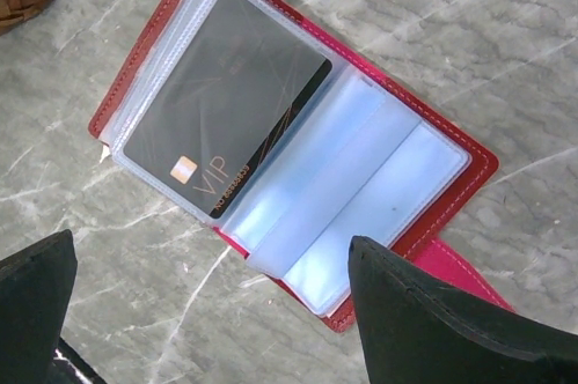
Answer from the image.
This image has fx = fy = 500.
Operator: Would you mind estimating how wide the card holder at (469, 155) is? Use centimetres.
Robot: Looks like 10.1 cm.
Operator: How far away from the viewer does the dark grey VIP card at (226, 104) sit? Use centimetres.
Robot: Depth: 21.3 cm.
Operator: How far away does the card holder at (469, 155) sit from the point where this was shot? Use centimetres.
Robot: Somewhere near 19.6 cm.
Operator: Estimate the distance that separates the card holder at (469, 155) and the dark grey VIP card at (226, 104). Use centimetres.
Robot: About 9.9 cm.
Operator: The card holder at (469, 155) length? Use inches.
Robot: 6.3 in or so.
